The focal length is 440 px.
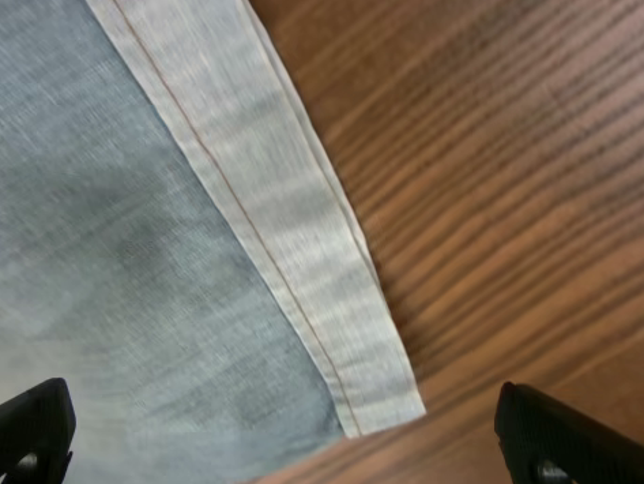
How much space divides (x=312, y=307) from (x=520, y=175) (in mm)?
84

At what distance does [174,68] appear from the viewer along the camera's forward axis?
12.4 centimetres

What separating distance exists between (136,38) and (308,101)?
0.051 metres

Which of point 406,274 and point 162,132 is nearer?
point 162,132

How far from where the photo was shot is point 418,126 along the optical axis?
13.7 centimetres

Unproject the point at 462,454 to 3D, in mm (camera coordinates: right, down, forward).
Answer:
(64, 98, 207)

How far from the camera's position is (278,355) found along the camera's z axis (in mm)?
173

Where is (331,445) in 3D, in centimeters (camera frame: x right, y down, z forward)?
(0.4, 8.8, 19.3)

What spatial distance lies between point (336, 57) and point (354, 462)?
0.174 metres

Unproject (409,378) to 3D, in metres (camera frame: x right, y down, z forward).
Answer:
(0.033, 0.052, 0.171)

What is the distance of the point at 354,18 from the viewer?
0.122m

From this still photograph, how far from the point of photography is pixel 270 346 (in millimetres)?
171

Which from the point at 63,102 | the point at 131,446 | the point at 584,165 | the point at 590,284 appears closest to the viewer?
the point at 63,102

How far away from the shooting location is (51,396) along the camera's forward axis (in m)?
0.083

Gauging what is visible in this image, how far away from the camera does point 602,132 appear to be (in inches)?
5.64

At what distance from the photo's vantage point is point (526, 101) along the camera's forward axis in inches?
5.39

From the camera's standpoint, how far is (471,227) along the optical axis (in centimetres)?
15.5

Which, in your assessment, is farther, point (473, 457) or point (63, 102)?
point (473, 457)

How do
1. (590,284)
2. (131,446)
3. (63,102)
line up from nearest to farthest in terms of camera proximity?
(63,102)
(590,284)
(131,446)

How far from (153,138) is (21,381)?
11.9cm

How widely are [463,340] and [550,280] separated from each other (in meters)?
0.039

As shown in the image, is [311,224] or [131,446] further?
[131,446]

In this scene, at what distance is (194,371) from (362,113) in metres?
0.118
